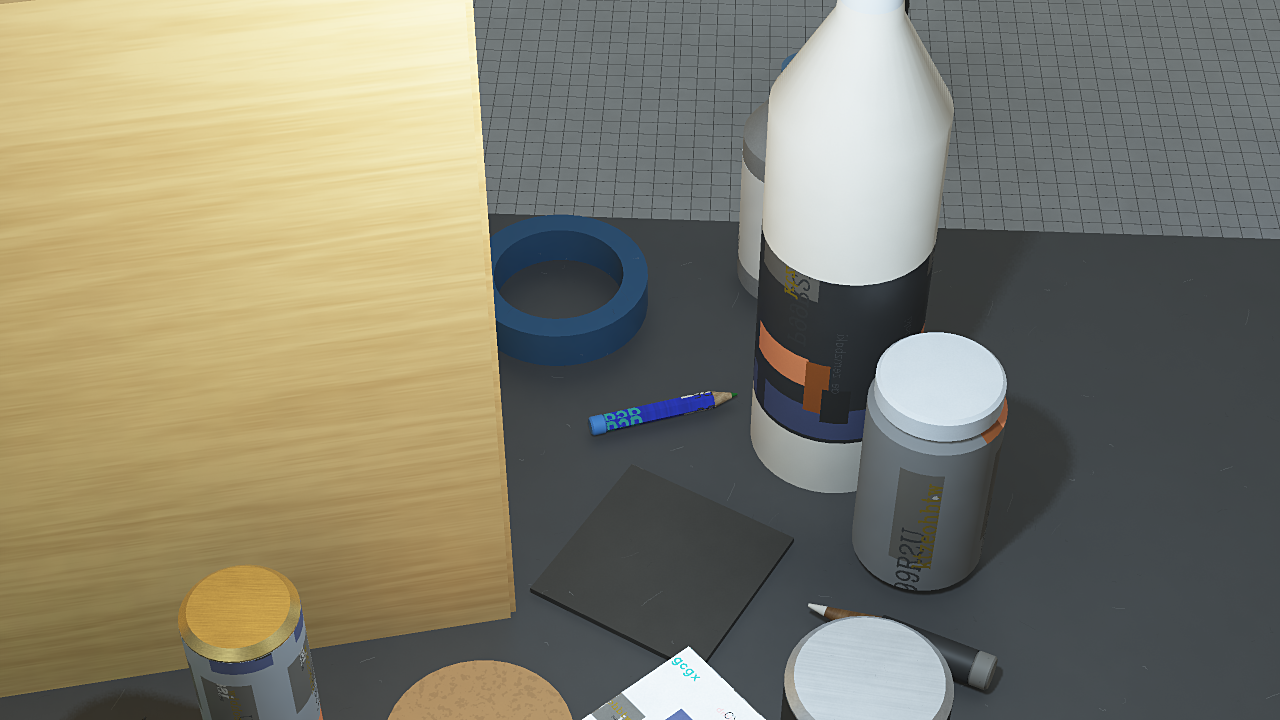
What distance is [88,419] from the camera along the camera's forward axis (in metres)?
0.89

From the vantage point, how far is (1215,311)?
120.9 cm

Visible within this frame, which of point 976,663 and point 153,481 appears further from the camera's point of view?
point 976,663

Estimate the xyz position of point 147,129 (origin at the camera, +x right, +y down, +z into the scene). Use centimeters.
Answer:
(-19.0, -8.9, 79.0)

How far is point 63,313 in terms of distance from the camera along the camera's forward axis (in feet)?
2.78

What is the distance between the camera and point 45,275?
2.728 feet

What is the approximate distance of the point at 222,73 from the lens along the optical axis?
0.78 metres

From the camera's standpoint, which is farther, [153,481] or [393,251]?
[153,481]

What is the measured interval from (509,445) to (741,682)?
0.662 ft

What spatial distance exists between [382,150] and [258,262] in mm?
76

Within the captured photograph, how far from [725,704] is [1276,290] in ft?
1.86

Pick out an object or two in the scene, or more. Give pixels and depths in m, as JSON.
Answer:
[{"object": "pencil", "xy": [657, 411], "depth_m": 1.139}, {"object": "jar", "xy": [929, 460], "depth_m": 0.984}]

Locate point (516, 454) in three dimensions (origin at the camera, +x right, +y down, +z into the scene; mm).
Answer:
(-68, 52, 1129)

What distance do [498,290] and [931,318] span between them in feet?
0.84

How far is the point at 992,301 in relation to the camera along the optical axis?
121.5 centimetres

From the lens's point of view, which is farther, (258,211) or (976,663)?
(976,663)

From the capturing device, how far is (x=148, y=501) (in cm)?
93.7

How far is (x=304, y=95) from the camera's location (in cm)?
79.3
